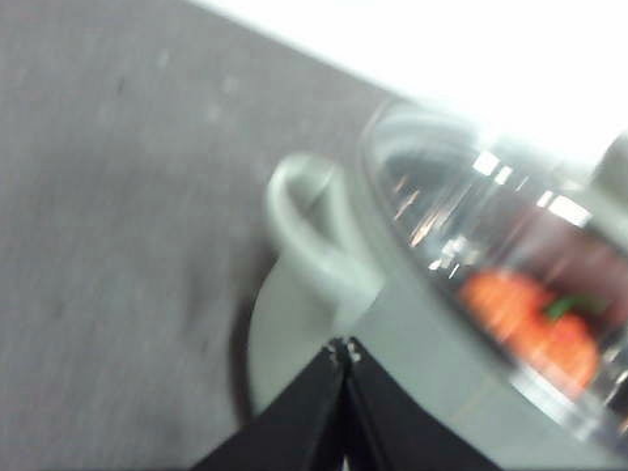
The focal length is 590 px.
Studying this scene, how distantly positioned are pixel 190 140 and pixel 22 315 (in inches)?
8.85

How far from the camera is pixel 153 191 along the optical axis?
0.403 m

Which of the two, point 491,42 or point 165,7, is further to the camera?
point 491,42

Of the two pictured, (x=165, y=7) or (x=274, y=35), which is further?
(x=274, y=35)

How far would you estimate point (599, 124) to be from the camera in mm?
918

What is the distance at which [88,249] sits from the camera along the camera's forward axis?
336 mm

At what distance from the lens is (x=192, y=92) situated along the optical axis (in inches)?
21.38

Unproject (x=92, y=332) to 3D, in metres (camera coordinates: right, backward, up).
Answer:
(-0.107, -0.294, -0.047)

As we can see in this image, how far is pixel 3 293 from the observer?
28.9cm

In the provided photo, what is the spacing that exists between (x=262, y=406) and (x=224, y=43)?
49.0 centimetres

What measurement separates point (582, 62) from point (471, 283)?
0.679m

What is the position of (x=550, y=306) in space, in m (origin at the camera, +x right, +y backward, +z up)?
(0.124, -0.306, -0.037)

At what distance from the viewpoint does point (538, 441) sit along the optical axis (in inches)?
7.81

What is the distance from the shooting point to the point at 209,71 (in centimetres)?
59.3

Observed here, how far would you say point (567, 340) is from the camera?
0.956ft

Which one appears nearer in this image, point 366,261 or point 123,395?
point 366,261

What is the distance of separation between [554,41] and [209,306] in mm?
688
